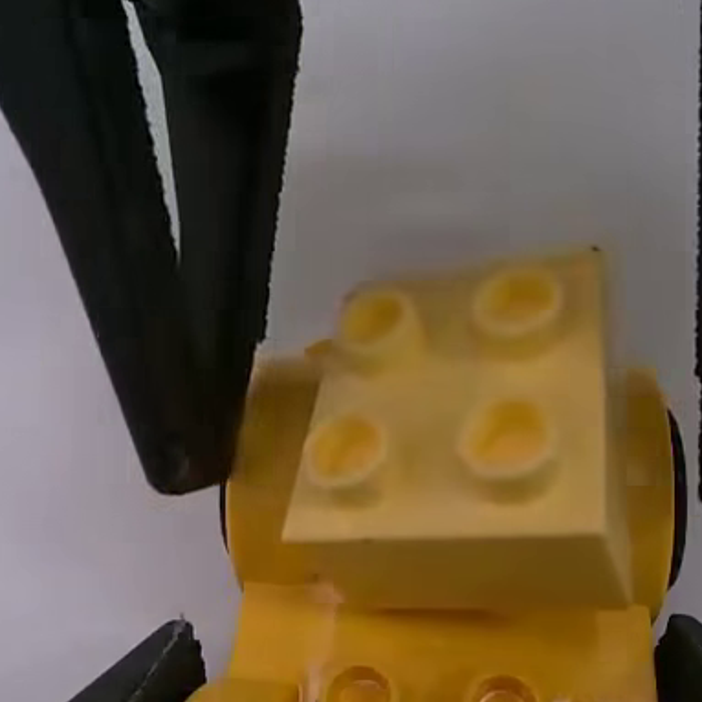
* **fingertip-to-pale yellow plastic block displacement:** right: 0.1 inches; up: 1.5 inches; back: 0.1 inches
